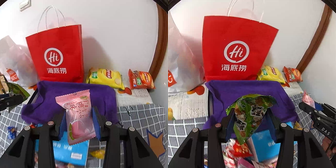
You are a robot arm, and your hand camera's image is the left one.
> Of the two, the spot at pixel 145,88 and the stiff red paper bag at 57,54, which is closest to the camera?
The stiff red paper bag at 57,54
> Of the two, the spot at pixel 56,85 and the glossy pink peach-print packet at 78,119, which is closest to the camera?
The glossy pink peach-print packet at 78,119
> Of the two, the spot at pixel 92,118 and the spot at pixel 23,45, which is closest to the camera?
The spot at pixel 92,118
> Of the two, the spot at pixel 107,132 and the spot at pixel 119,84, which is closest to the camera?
The spot at pixel 107,132
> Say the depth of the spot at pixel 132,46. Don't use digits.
Three hundred fifty-one millimetres
